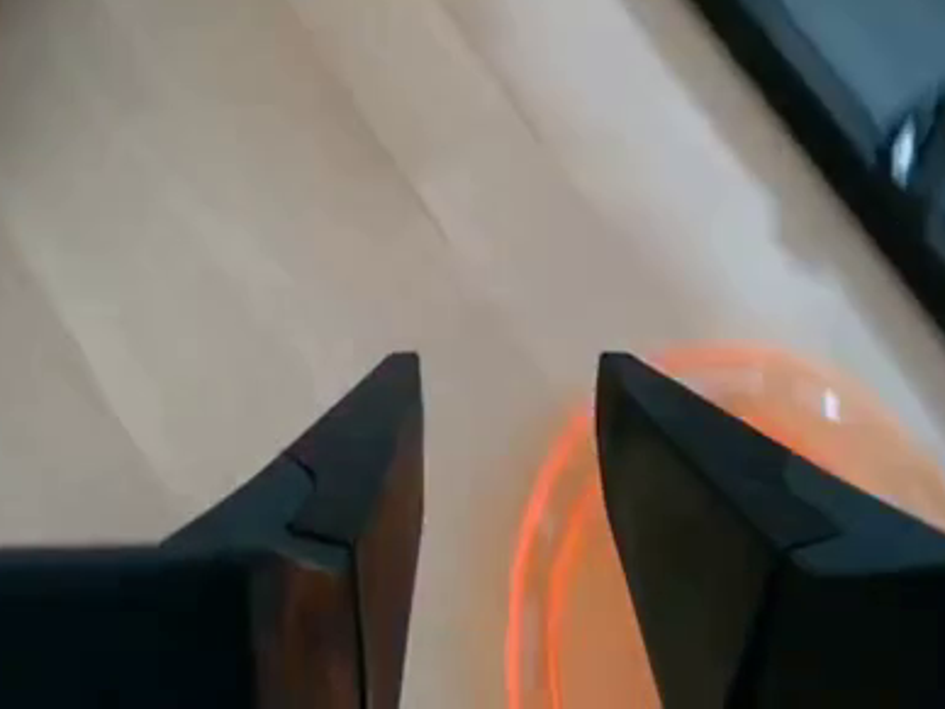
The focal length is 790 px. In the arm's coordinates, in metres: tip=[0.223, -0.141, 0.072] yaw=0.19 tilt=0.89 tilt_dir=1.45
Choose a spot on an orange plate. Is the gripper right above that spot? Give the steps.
Orange plate: at (597, 607)
Going straight down, the gripper lands at: (347, 509)
Error right in the image: about 0.063 m
Error up in the image: about -0.019 m
Image right, in the arm's axes = (cos(yaw), sin(yaw)) = (cos(0.19), sin(0.19)) = (0.982, 0.189)
Image up, in the arm's axes = (-sin(yaw), cos(yaw)) = (-0.189, 0.982)
Move = error right * image right + error up * image up = 0.063 * (0.982, 0.189) + (-0.019) * (-0.189, 0.982) = (0.065, -0.007) m
Goal = tip + move = (0.223, -0.141) + (0.065, -0.007) = (0.288, -0.148) m
Length of the move = sqrt(0.065^2 + (-0.007)^2) = 0.065 m
Lined up (within 0.02 m)? 0.065 >= 0.02, so no
